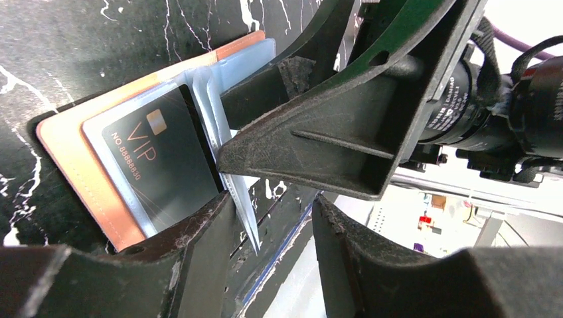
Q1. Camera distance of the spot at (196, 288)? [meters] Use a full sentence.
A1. Measured from the camera, the spot at (196, 288) is 0.078 m away.

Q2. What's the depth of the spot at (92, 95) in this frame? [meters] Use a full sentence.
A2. Seen from the camera, the spot at (92, 95) lies at a depth of 0.120 m.

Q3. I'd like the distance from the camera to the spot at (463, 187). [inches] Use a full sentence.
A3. Relative to the camera, the spot at (463, 187) sits at a depth of 28.8 in.

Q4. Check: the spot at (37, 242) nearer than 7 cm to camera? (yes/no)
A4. no

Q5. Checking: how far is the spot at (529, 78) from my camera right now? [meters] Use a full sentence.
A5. The spot at (529, 78) has a depth from the camera of 0.155 m.

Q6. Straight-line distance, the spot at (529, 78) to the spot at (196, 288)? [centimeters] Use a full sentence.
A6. The real-world distance between the spot at (529, 78) and the spot at (196, 288) is approximately 19.5 cm.

